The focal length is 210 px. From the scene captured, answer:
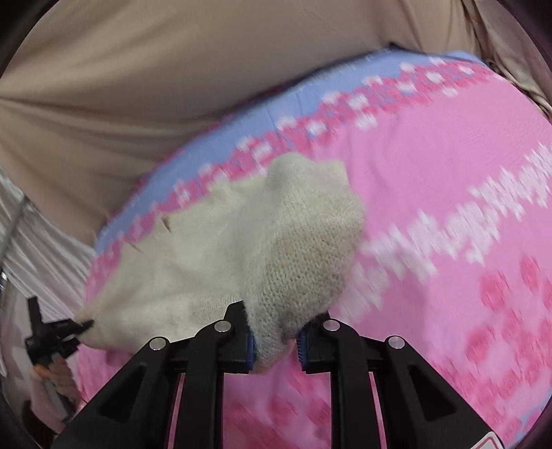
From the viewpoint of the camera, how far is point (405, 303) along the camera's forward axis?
6.26 inches

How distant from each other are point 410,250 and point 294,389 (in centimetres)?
17.4

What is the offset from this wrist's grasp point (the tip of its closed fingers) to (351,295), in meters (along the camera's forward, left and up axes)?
(0.057, -0.068, -0.022)

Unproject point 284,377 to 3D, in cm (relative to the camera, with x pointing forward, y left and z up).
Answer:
(17.5, -0.7, -14.2)

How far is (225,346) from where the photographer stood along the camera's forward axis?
2.85 inches

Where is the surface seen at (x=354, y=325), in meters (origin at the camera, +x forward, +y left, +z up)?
(0.173, -0.070, -0.084)

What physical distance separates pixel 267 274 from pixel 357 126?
291 millimetres

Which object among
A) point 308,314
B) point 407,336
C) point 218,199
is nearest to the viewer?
point 308,314

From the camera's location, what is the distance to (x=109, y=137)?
1.502ft

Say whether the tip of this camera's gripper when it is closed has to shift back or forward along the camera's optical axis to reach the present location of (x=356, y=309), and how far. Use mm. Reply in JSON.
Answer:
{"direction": "forward", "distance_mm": 50}

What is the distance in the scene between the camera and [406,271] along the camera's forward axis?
170 millimetres

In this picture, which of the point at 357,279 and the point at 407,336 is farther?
the point at 357,279

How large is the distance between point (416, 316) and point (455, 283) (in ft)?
0.161

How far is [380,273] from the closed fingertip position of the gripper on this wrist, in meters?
0.109

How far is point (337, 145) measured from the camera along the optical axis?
281mm

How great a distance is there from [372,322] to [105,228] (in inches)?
37.87

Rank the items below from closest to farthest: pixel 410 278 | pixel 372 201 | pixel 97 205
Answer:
pixel 410 278, pixel 372 201, pixel 97 205

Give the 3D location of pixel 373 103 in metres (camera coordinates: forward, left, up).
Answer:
(0.285, -0.160, 0.217)

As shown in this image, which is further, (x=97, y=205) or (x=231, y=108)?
(x=97, y=205)

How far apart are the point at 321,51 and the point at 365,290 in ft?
1.610

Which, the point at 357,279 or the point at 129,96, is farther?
the point at 129,96

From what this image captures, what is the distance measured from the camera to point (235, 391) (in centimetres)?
18.8

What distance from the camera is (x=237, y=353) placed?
0.069 metres

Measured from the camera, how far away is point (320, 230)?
0.281ft

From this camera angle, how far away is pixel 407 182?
207 mm

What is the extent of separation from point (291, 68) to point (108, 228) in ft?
2.752

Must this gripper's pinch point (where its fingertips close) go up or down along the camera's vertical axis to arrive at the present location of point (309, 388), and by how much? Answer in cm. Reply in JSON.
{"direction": "down", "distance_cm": 11.0}
